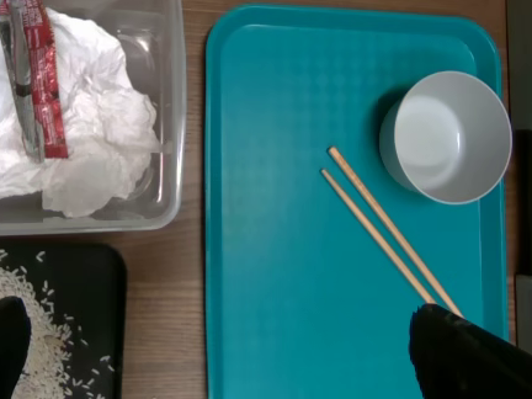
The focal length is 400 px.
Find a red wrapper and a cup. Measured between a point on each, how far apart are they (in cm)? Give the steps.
Red wrapper: pixel (21, 0), depth ~ 24.8 cm
Cup: pixel (446, 141), depth ~ 40.7 cm
Offset in the image plane ~ 36.3 cm
Depth offset = 40.7 - 24.8 = 15.9 cm
Distance = sqrt(offset in the image plane**2 + depth offset**2) = sqrt(36.3**2 + 15.9**2) = 39.6 cm
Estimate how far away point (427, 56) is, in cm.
41.3
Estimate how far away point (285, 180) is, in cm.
38.3
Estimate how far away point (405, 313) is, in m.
0.396
